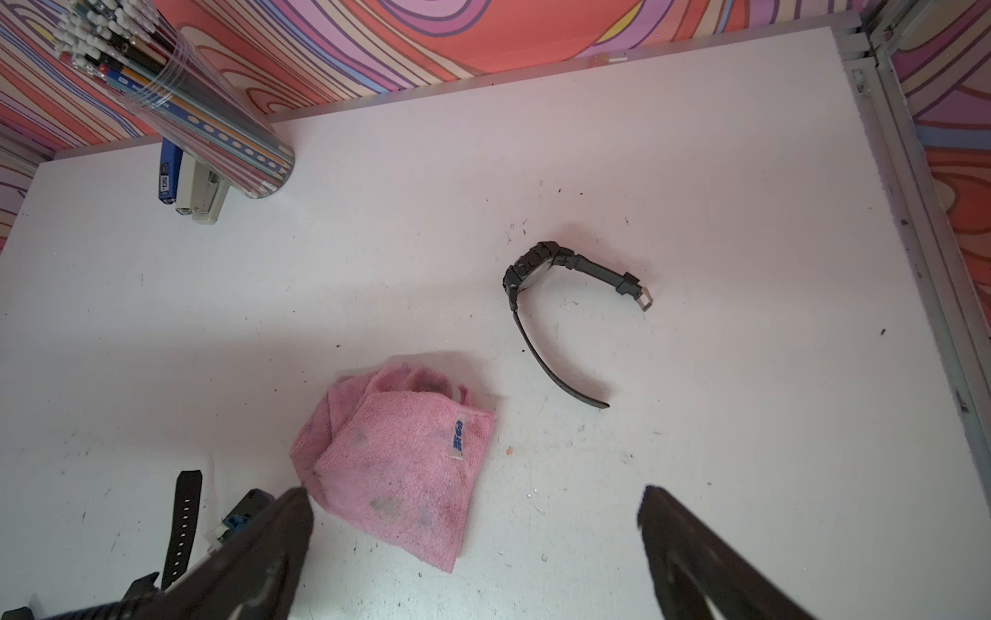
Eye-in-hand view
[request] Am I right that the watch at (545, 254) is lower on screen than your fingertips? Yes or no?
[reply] no
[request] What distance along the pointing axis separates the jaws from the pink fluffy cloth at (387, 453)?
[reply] 14.3 cm
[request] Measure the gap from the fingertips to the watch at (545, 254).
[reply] 23.5 cm
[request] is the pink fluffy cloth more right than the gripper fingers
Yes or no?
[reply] no
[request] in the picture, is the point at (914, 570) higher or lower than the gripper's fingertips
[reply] lower
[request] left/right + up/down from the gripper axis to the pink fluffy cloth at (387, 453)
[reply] 7.7 cm left / 13.8 cm down
